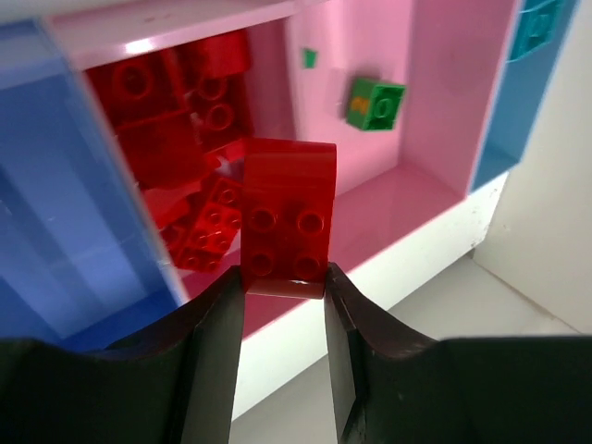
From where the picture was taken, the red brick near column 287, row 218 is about 5.1 in away.
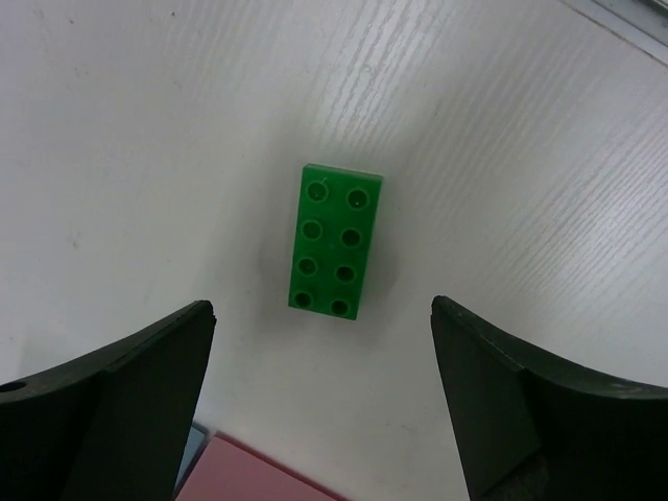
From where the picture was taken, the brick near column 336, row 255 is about 6.8 in away.
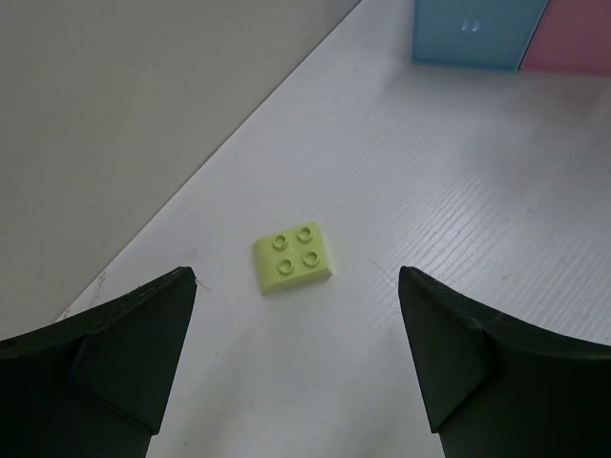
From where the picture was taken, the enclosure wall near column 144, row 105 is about 8.4 in away.
